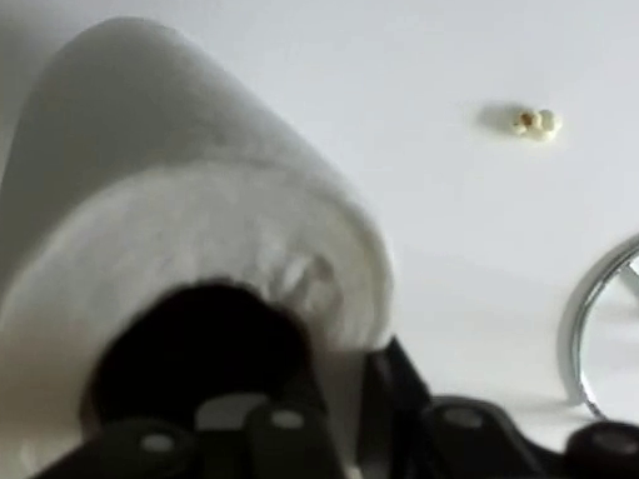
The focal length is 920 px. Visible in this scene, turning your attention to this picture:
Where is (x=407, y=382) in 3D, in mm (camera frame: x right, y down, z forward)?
(13, 22, 146)

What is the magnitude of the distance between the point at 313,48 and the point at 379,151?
0.061m

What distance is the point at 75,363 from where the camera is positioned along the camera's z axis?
15.5 cm

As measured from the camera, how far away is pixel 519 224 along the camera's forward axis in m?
0.491

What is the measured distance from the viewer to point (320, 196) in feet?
0.504

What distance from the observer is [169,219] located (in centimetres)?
15.0

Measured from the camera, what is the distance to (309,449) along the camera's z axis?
12.0cm

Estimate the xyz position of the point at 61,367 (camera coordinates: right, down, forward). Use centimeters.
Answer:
(-4.5, 2.2, 15.4)

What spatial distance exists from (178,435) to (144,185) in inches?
1.77

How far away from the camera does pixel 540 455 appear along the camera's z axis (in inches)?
5.24

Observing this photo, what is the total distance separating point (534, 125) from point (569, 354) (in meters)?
0.126

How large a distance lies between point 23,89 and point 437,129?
0.204 metres

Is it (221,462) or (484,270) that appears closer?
(221,462)

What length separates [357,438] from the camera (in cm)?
16.1

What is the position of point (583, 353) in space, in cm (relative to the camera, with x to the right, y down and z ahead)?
(13.6, 6.1, 51.5)

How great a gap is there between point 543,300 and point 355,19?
6.93 inches

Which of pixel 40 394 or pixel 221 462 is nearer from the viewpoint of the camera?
pixel 221 462

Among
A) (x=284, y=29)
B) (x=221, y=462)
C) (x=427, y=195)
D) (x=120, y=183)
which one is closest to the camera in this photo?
(x=221, y=462)

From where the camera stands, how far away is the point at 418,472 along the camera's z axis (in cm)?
13.0

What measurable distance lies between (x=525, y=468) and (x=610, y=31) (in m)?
0.389

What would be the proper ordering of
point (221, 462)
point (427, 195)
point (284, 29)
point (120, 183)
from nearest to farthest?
point (221, 462) < point (120, 183) < point (284, 29) < point (427, 195)

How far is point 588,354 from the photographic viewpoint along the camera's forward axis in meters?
0.516

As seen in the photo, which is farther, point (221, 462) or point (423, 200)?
point (423, 200)
